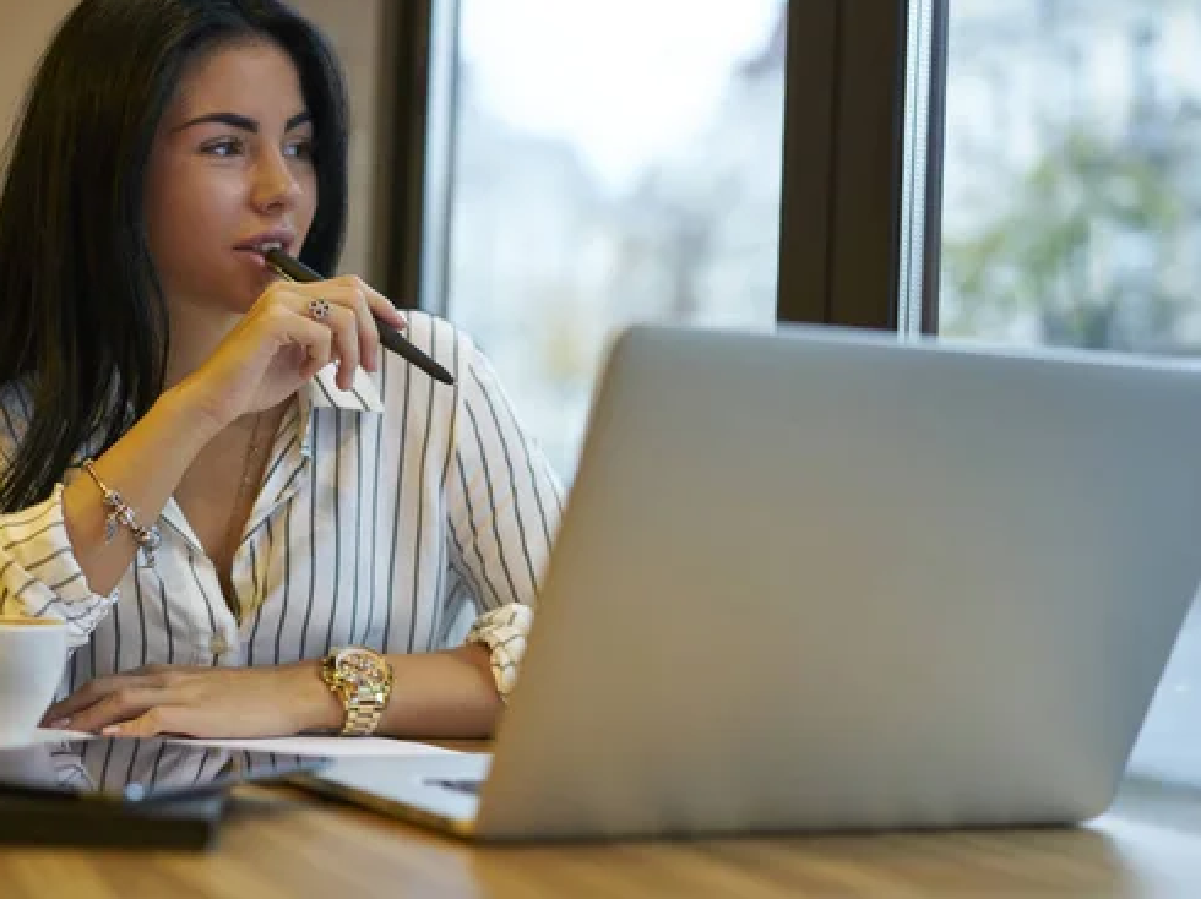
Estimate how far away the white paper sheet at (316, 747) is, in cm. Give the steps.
Edges: (170, 740), (463, 752)
Real span ≈ 17.5 cm
Span in pixels = √((463 − 170)² + (752 − 740)²) = 293 px
Focal length ≈ 1970 px
Depth = focal length × real span / span in pixels = 1970 × 17.5 / 293 = 117.7 cm
